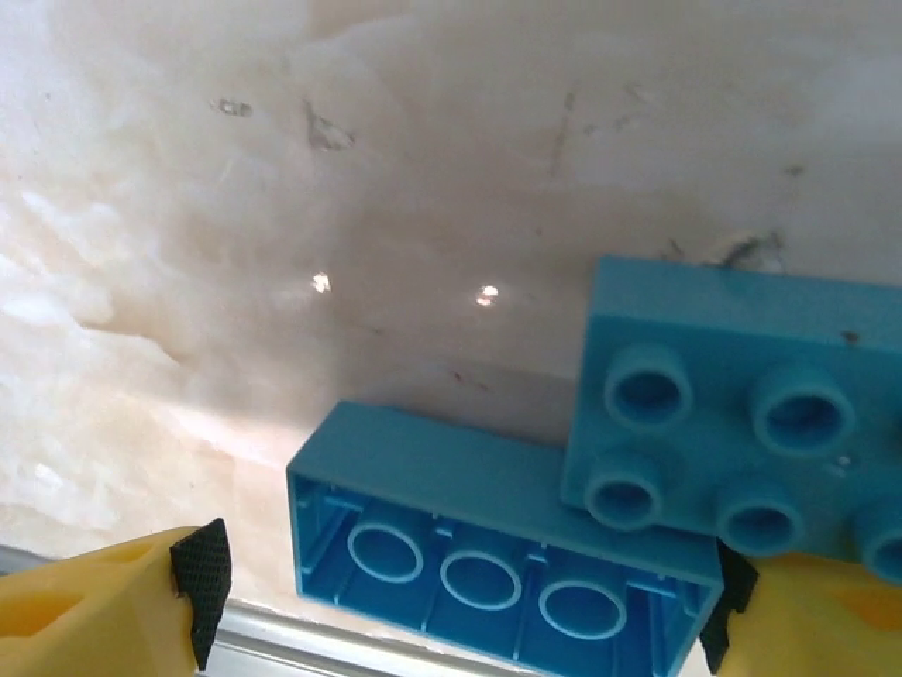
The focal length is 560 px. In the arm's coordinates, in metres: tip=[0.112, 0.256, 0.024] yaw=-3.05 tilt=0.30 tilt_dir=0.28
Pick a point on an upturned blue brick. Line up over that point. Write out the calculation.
Upturned blue brick: at (479, 557)
Where the gripper would land: (455, 554)
Gap right in the image ≈ 0.004 m
Gap up in the image ≈ -0.001 m
Image right, in the arm's axes = (cos(yaw), sin(yaw)) = (cos(-3.05), sin(-3.05)) = (-0.996, -0.091)
Image up, in the arm's axes = (-sin(yaw), cos(yaw)) = (0.091, -0.996)
Move = gap right × image right + gap up × image up = 0.004 × (-0.996, -0.091) + (-0.001) × (0.091, -0.996) = (-0.004, 0.001) m
New position = tip + move = (0.112, 0.256) + (-0.004, 0.001) = (0.108, 0.257) m
Distance to move = √((-0.004)² + 0.001²) = 0.004 m
Already lined up (within 0.02 m)? 0.004 < 0.02, so yes
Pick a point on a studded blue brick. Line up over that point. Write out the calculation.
Studded blue brick: at (733, 353)
Where the gripper would land: (455, 554)
Gap right in the image ≈ 0.033 m
Gap up in the image ≈ 0.043 m
Image right, in the arm's axes = (cos(yaw), sin(yaw)) = (cos(-3.05), sin(-3.05)) = (-0.996, -0.091)
Image up, in the arm's axes = (-sin(yaw), cos(yaw)) = (0.091, -0.996)
Move = gap right × image right + gap up × image up = 0.033 × (-0.996, -0.091) + 0.043 × (0.091, -0.996) = (-0.029, -0.046) m
New position = tip + move = (0.112, 0.256) + (-0.029, -0.046) = (0.083, 0.210) m
Distance to move = √((-0.029)² + (-0.046)²) = 0.054 m
Already lined up (within 0.02 m)? 0.054 ≥ 0.02, so no
